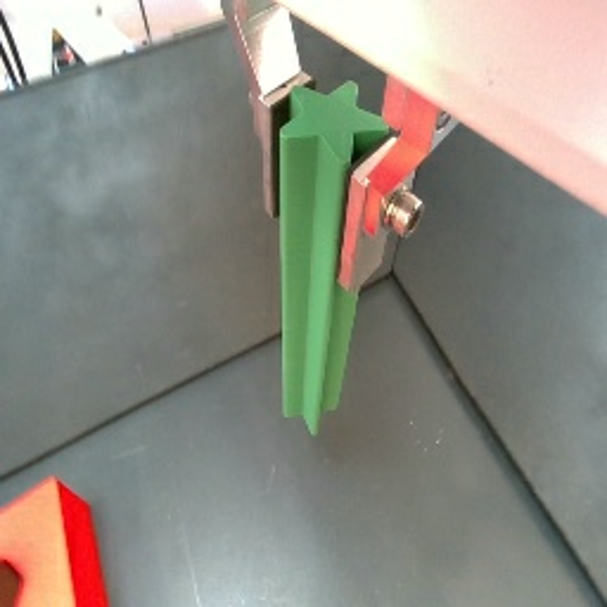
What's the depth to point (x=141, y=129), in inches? About 12.0 inches.
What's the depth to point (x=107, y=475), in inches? About 12.0 inches.
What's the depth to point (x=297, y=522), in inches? About 11.1 inches.
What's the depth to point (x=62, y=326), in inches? About 11.9 inches.
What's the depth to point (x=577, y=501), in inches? About 10.2 inches.
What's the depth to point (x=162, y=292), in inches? About 12.7 inches.
